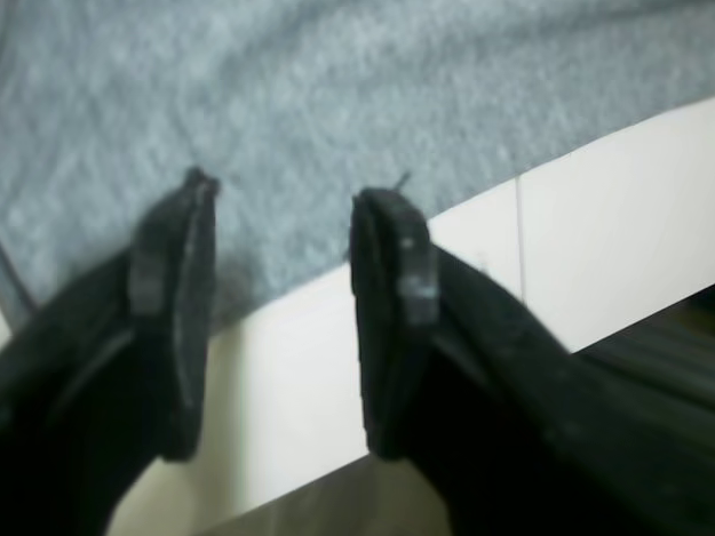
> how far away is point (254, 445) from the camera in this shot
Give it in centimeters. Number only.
18
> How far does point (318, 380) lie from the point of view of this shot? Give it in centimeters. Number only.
19
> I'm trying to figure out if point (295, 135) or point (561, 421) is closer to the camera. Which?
point (561, 421)
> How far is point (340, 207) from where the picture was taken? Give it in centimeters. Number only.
19
